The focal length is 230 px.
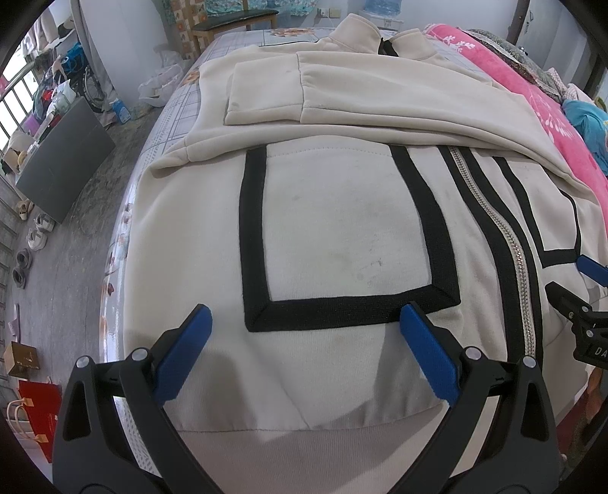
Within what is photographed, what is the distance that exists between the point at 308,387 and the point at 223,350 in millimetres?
45

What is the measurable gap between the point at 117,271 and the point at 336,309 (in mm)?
149

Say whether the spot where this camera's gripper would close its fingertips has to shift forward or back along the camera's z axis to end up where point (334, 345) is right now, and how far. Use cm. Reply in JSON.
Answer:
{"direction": "back", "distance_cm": 3.2}

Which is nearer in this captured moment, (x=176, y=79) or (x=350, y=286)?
(x=350, y=286)

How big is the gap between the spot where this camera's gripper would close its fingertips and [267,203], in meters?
0.061

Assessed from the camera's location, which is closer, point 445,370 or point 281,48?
point 445,370

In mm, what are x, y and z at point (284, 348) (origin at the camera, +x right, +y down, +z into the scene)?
(-10, 50, 100)

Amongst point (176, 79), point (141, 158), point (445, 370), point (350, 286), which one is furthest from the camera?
point (176, 79)

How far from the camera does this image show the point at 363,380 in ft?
0.300

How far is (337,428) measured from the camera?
0.083 m

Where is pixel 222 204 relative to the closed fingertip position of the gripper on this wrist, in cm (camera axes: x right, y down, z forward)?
(-5.1, -5.8, 0.5)

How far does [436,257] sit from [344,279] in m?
0.054

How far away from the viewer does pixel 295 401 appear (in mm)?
91

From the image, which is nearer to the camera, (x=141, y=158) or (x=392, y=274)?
(x=392, y=274)

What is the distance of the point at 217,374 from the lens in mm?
95

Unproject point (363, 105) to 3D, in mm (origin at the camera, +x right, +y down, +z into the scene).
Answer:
(47, -111, 162)

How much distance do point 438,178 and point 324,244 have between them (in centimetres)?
9.7

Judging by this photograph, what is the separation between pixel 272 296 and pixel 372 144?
12.4 centimetres

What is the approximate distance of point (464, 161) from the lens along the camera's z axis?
0.158 metres

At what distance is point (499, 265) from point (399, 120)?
0.425ft

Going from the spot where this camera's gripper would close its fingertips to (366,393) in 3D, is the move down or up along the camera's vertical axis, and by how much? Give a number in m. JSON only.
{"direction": "down", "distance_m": 0.035}

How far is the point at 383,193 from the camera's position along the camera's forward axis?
0.132m

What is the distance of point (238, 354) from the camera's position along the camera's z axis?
3.99 inches

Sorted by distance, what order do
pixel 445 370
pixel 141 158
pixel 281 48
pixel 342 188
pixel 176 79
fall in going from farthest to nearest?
pixel 176 79 → pixel 281 48 → pixel 141 158 → pixel 342 188 → pixel 445 370

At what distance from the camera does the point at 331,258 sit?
117 mm

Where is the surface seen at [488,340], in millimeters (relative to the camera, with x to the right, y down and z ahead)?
(102, 55, 92)

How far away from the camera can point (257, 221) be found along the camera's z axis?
128 mm
